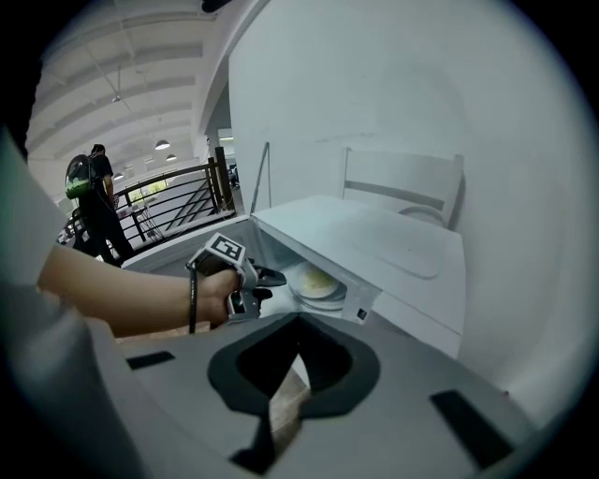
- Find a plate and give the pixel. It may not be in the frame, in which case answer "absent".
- x=316, y=281
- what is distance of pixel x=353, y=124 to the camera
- Depth: 14.6 in.
